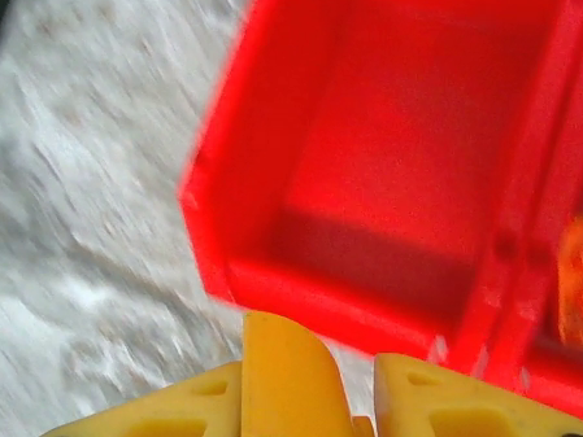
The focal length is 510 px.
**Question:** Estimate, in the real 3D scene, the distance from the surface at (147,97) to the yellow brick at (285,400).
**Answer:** About 0.266 m.

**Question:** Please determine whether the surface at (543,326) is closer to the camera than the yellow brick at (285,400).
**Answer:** No.

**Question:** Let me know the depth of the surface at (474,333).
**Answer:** About 0.166 m.

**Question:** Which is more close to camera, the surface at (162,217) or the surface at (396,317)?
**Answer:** The surface at (396,317).

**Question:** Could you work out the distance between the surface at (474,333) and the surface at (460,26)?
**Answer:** About 0.156 m.

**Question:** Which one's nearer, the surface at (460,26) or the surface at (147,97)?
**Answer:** The surface at (460,26).

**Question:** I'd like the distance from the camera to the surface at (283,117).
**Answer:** About 0.231 m.

